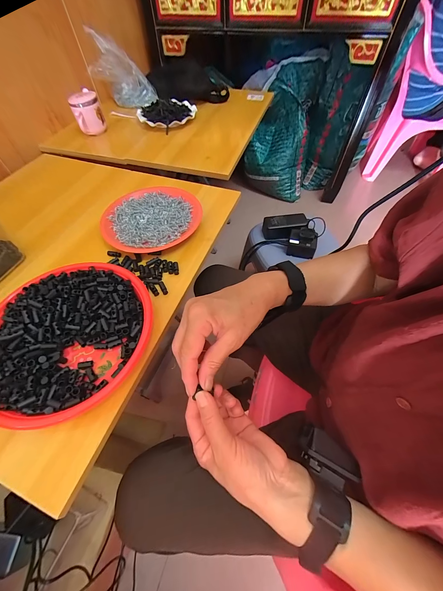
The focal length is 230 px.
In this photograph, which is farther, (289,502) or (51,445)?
(51,445)

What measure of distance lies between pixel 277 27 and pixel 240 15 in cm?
13.6

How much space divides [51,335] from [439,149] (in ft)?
6.67

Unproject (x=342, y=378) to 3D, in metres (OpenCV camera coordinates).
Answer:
(0.150, 0.104, 0.289)

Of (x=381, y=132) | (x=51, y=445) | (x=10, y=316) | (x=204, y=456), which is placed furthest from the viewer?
(x=381, y=132)

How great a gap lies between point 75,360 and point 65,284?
12.2 centimetres

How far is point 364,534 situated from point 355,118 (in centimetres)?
132.0

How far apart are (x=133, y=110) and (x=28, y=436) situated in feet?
3.30

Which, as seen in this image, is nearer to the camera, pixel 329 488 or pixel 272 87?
pixel 329 488

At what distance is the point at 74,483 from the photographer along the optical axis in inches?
9.94

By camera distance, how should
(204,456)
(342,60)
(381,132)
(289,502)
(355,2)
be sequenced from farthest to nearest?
(381,132) > (342,60) > (355,2) > (204,456) > (289,502)

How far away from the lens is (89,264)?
39.1cm

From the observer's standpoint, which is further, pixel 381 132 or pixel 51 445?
pixel 381 132

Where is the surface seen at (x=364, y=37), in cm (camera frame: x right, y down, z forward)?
(49.0, -88.0, 79.3)

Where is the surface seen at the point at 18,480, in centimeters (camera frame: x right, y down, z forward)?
(-22.1, 20.0, 25.2)

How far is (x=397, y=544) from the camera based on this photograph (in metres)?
0.20

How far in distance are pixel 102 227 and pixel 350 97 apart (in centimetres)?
123.0

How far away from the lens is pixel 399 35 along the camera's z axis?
792 mm

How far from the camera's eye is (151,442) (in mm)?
694

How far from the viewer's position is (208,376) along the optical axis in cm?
23.8

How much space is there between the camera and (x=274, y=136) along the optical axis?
1213 mm

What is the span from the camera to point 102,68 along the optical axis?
0.78 metres

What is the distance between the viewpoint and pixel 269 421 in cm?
45.4
